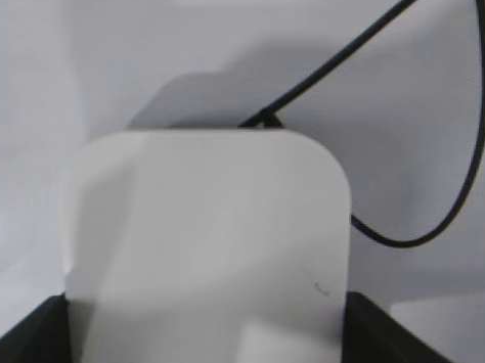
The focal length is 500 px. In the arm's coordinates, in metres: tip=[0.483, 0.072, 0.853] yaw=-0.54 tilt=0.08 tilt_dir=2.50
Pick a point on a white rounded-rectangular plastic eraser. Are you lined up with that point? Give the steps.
White rounded-rectangular plastic eraser: at (211, 290)
Where the gripper would land: (202, 325)
Gap right in the image ~ 0.002 m
Gap up in the image ~ 0.014 m
Image right, in the arm's axes = (cos(yaw), sin(yaw)) = (cos(-0.54), sin(-0.54)) = (0.858, -0.514)
Image up, in the arm's axes = (-sin(yaw), cos(yaw)) = (0.514, 0.858)
Move = gap right * image right + gap up * image up = 0.002 * (0.858, -0.514) + 0.014 * (0.514, 0.858) = (0.009, 0.011) m
New position = tip + move = (0.483, 0.072) + (0.009, 0.011) = (0.492, 0.083) m
Distance to move = sqrt(0.009**2 + 0.011**2) = 0.014 m
Lined up (within 0.02 m)? 0.014 < 0.02, so yes
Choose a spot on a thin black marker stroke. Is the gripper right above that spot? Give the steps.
Thin black marker stroke: at (466, 191)
Where the gripper would land: (202, 325)
Gap right in the image ~ 0.068 m
Gap up in the image ~ 0.025 m
Image right, in the arm's axes = (cos(yaw), sin(yaw)) = (cos(-0.54), sin(-0.54)) = (0.858, -0.514)
Image up, in the arm's axes = (-sin(yaw), cos(yaw)) = (0.514, 0.858)
Move = gap right * image right + gap up * image up = 0.068 * (0.858, -0.514) + 0.025 * (0.514, 0.858) = (0.071, -0.014) m
New position = tip + move = (0.483, 0.072) + (0.071, -0.014) = (0.554, 0.058) m
Distance to move = sqrt(0.071**2 + (-0.014)**2) = 0.072 m
Lined up (within 0.02 m)? 0.072 >= 0.02, so no
